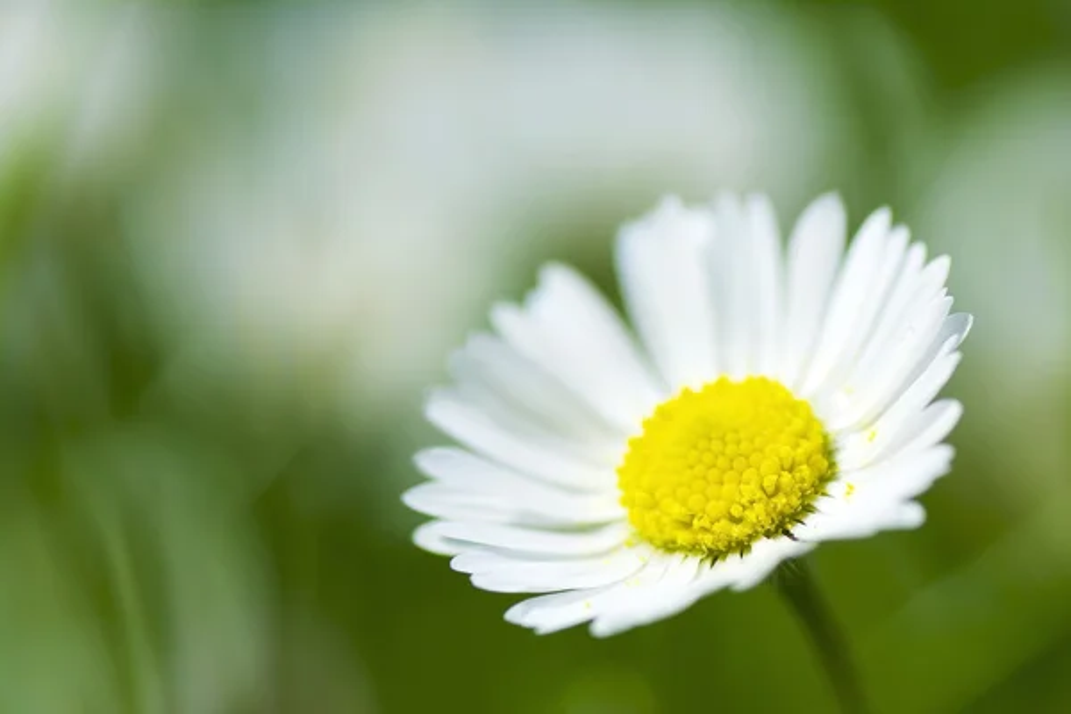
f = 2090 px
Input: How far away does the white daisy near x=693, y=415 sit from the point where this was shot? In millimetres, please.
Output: approx. 81 mm
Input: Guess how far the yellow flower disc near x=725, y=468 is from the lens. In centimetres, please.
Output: approx. 7.8 cm
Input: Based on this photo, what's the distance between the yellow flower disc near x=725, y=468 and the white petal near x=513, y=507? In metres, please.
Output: approx. 0.009 m
